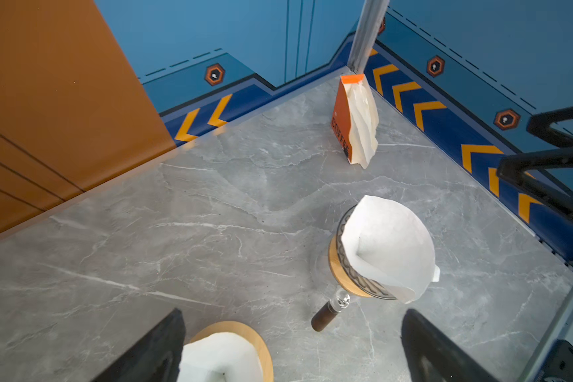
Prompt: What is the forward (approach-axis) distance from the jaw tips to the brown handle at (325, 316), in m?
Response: 0.155 metres

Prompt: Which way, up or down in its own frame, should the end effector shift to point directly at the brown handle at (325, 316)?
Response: down

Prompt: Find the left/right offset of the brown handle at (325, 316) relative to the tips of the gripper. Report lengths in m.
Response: 0.048 metres to the right

